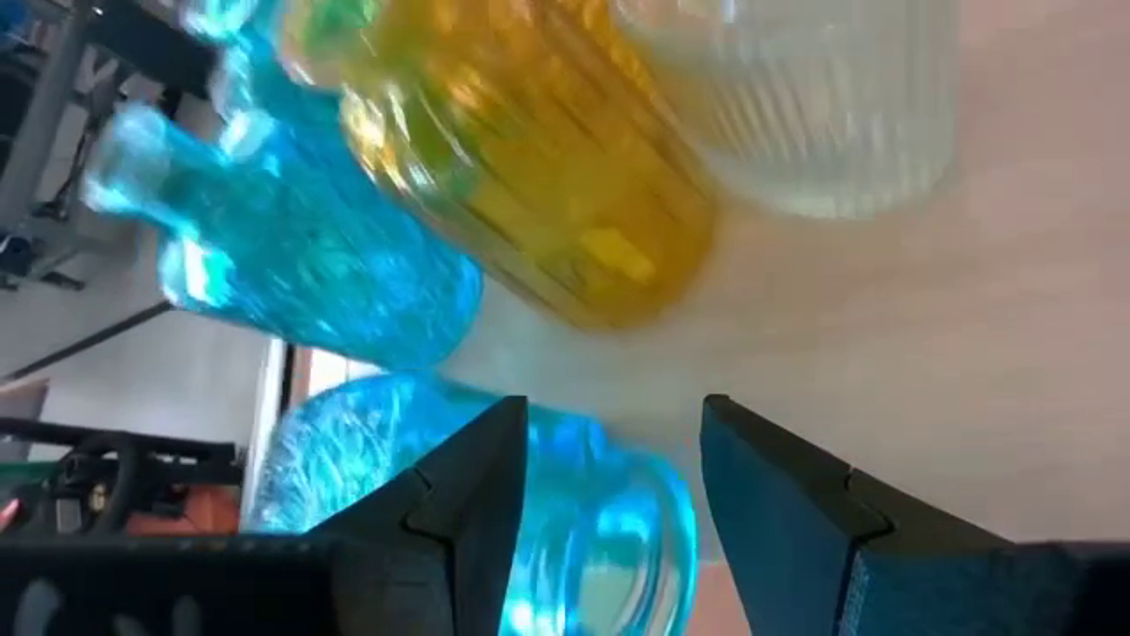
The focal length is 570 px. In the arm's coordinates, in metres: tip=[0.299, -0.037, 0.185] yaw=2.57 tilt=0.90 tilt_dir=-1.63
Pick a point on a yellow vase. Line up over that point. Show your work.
Yellow vase: pixel (504, 124)
Where the gripper would land: (707, 460)
Error right in the picture ≈ -0.007 m
Error up in the picture ≈ 0.054 m
Picture right, in the arm's axes = (cos(yaw), sin(yaw)) = (cos(2.57), sin(2.57)) = (-0.841, 0.541)
Picture up, in the arm's axes = (-sin(yaw), cos(yaw)) = (-0.541, -0.841)
Move = error right × picture right + error up × picture up = -0.007 × (-0.841, 0.541) + 0.054 × (-0.541, -0.841) = (-0.023, -0.049) m
Goal = tip + move = (0.299, -0.037) + (-0.023, -0.049) = (0.276, -0.086) m
Length of the move = √((-0.023)² + (-0.049)²) = 0.054 m
Lined up before moving (within 0.02 m)? 0.054 ≥ 0.02, so no
